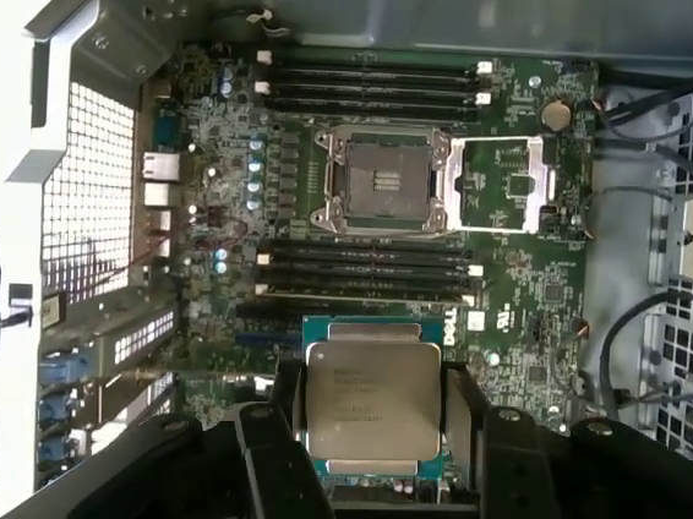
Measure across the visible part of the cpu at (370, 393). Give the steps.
True size ≈ 5.0 cm
Edge pixels: (368, 474), (372, 318)
Size in pixels = √((372 - 368)² + (474 - 318)²) = 156 px
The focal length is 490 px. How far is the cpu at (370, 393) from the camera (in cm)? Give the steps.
Depth = focal length × true size / size in pixels = 490 × 5.0 / 156 = 15.7 cm
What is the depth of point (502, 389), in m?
0.344
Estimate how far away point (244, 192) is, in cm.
34.0
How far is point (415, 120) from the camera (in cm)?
33.7
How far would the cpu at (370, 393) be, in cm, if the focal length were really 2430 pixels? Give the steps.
Depth = focal length × true size / size in pixels = 2430 × 5.0 / 156 = 77.9 cm
